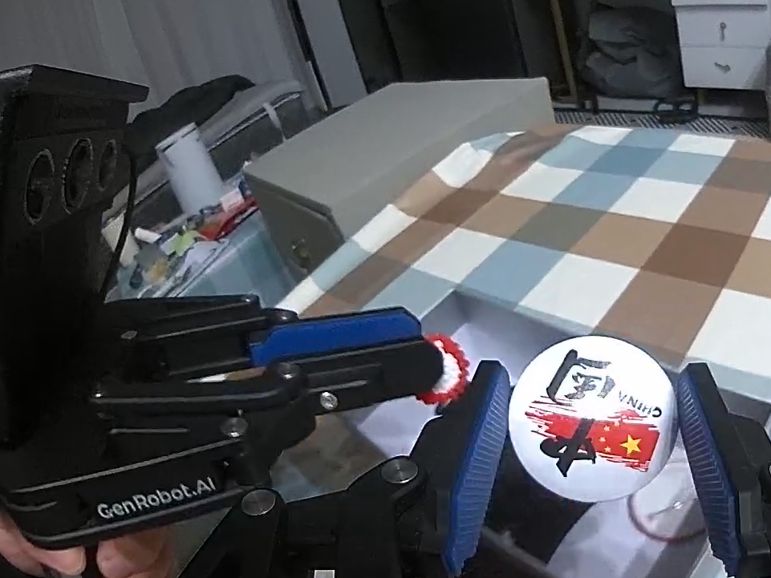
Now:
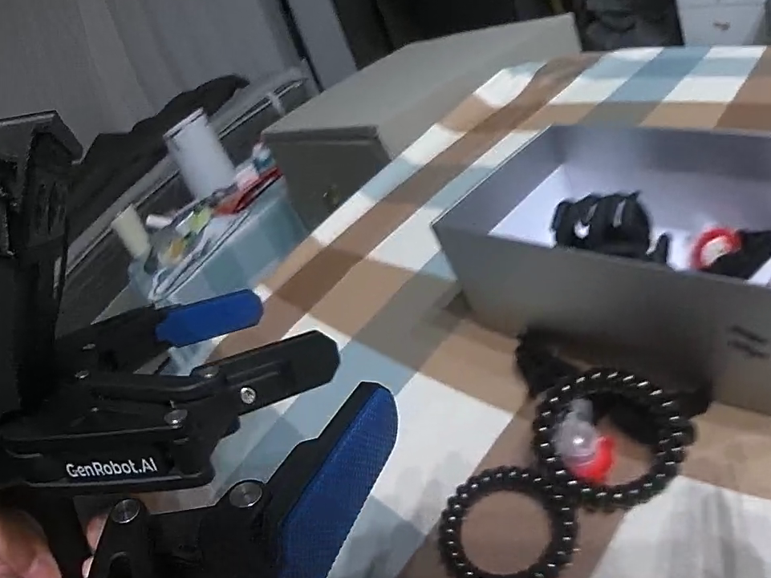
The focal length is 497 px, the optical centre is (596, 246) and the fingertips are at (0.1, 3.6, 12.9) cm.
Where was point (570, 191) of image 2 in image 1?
[473, 347]
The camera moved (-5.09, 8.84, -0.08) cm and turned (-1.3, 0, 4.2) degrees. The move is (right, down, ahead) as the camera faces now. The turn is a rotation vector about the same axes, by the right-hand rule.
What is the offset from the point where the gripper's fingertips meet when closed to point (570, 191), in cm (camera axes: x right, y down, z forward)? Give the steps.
Same point in image 1: (473, 347)
Lens distortion: small
Corrected for the turn = (473, 347) rotated by (1.3, 0, -4.2) degrees = (481, 344)
Disparity in y = 344 - 191 = 153 px
Pixels from centre = 344 - 246 = 98 px
Depth = (focal length * move down - pixels from centre * move ahead) / disparity = (497 * 8.84 - 98 * (-0.08)) / 153 = (4393.48 - (-7.84)) / 153 = 4401.32 / 153 = 28.8 cm
Right of the camera = (x - centre x) * depth / focal length = (570 - 596) * 28.8 / 497 = -1.5 cm
Down from the camera = (y - centre y) * depth / focal length = (191 - 246) * 28.8 / 497 = -3.2 cm
From the fingertips = (right, down, depth) - fingertips = (-1.5, -3.2, 28.8) - (0.1, 3.6, 12.9) = (-1.6, -6.8, 15.9) cm
Between the fingers? no
